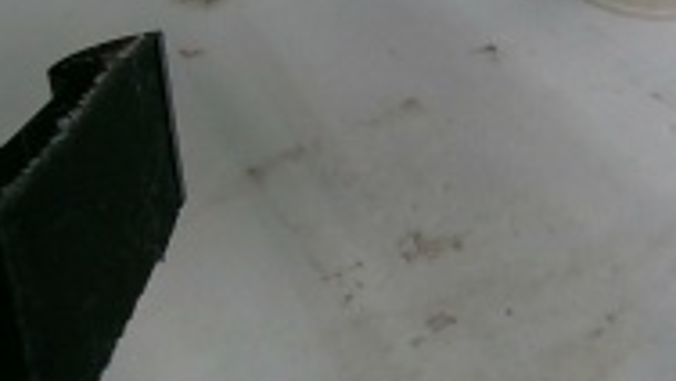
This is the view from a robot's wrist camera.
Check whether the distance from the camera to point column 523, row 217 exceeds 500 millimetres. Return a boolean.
False
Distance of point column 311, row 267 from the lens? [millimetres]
About 263 millimetres.
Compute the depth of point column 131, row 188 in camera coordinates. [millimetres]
About 97 millimetres.
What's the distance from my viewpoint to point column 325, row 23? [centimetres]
About 36.9 centimetres.
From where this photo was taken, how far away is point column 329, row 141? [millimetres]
About 307 millimetres.
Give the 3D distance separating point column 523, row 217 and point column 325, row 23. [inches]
About 6.0 inches.
